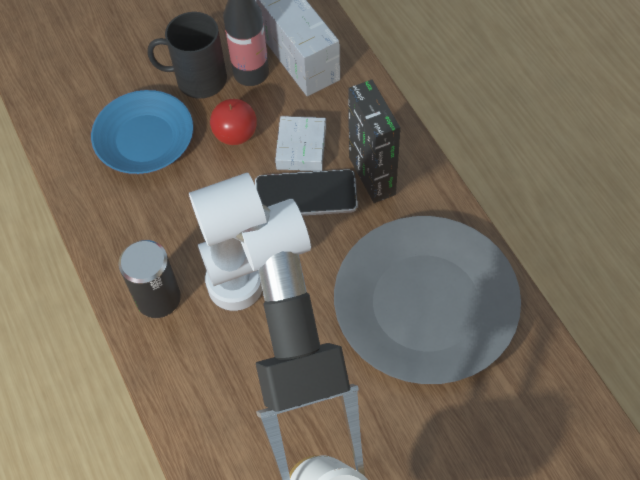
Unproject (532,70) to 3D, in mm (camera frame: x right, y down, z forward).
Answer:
(548, -437, 2468)

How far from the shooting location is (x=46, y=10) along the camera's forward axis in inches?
66.01

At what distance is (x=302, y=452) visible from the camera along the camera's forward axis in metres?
1.278

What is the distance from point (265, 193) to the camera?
146.8 centimetres

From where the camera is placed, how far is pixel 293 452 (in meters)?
1.278

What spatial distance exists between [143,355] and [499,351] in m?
0.498

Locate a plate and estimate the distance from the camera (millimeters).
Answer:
(427,300), 1376 millimeters

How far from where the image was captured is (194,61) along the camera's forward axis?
1490mm

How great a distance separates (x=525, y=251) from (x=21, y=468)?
47.55 inches

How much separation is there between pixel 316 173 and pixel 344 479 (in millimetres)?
579

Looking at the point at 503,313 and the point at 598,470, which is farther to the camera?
the point at 503,313

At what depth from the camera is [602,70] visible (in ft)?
8.074

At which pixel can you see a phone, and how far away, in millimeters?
[311,191], 1467 millimeters

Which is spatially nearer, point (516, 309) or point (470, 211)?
point (516, 309)

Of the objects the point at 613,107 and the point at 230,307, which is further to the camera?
the point at 613,107

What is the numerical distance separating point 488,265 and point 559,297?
825 millimetres

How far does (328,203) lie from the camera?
145.6cm

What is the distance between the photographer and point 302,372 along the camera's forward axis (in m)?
1.041

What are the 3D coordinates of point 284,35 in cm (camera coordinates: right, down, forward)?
(-5.6, -32.4, 151.4)
